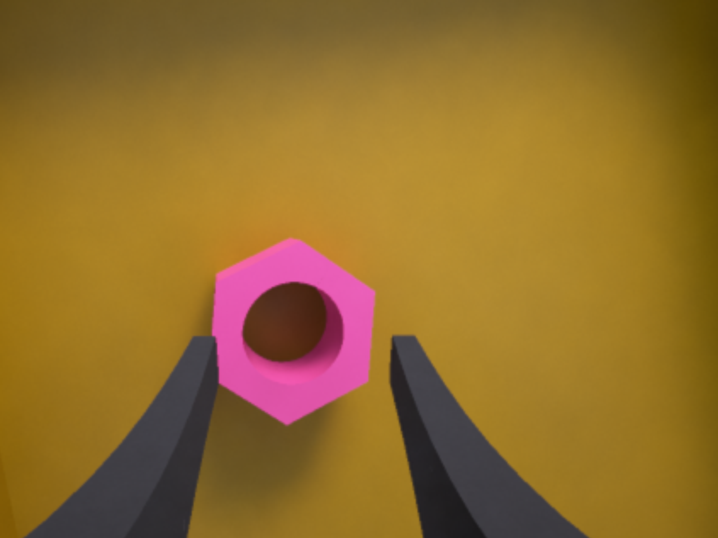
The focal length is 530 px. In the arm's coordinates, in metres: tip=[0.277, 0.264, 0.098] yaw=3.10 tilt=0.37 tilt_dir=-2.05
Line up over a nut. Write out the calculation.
Nut: at (321, 364)
Going straight down, the gripper lands at: (281, 321)
Gap right in the picture ≈ 0.008 m
Gap up in the picture ≈ -0.009 m
Picture right, in the arm's axes = (cos(yaw), sin(yaw)) = (cos(3.10), sin(3.10)) = (-0.999, 0.042)
Picture up, in the arm's axes = (-sin(yaw), cos(yaw)) = (-0.042, -0.999)
Move = gap right · picture right + gap up · picture up = 0.008 · (-0.999, 0.042) + (-0.009) · (-0.042, -0.999) = (-0.008, 0.009) m
Target = tip + move = (0.277, 0.264) + (-0.008, 0.009) = (0.269, 0.273) m
Length of the move = √((-0.008)² + 0.009²) = 0.012 m
Lined up before the move (within 0.02 m)? 0.012 < 0.02, so yes
